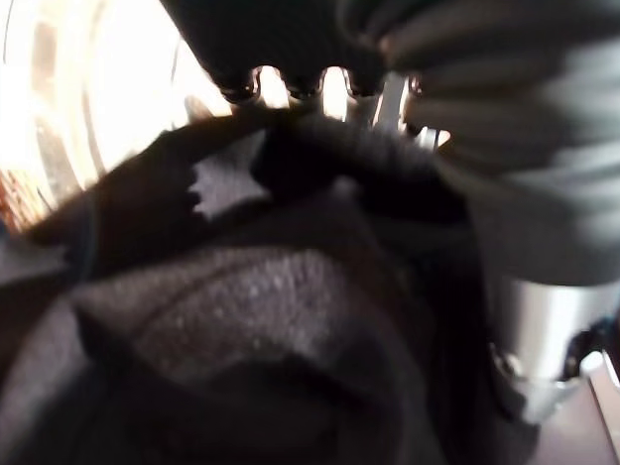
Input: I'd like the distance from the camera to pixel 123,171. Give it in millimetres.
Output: Somewhere near 109 mm.
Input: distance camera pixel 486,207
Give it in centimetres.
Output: It's roughly 7.2 cm from the lens.
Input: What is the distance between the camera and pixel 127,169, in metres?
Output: Around 0.109 m.
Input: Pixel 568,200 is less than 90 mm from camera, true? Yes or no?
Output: yes
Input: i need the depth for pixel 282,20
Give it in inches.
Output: Pixel 282,20 sits about 2.9 in away.
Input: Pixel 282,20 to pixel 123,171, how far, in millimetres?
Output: Looks like 72 mm.
